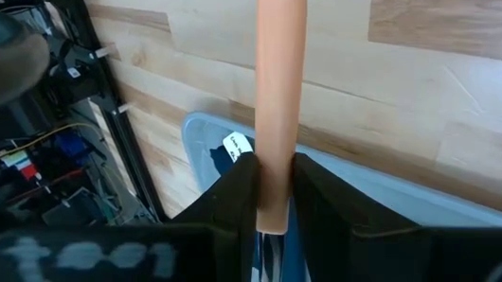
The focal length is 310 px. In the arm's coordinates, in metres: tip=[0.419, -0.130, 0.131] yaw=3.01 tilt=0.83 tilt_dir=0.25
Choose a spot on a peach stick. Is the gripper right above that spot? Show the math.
Peach stick: at (279, 83)
Where the gripper would land: (423, 54)
Gap right in the image ≈ 0.000 m
Gap up in the image ≈ 0.034 m, ignoring height (the point only appears below the landing spot because of the viewpoint)
Image right, in the arm's axes = (cos(yaw), sin(yaw)) = (cos(3.01), sin(3.01)) = (-0.991, 0.131)
Image up, in the arm's axes = (-sin(yaw), cos(yaw)) = (-0.131, -0.991)
Move = gap right · image right + gap up · image up = 0.000 · (-0.991, 0.131) + 0.034 · (-0.131, -0.991) = (-0.004, -0.034) m
New position = tip + move = (0.419, -0.130) + (-0.004, -0.034) = (0.415, -0.164) m
Distance to move = √((-0.004)² + (-0.034)²) = 0.034 m
Lined up (within 0.02 m)? 0.034 ≥ 0.02, so no
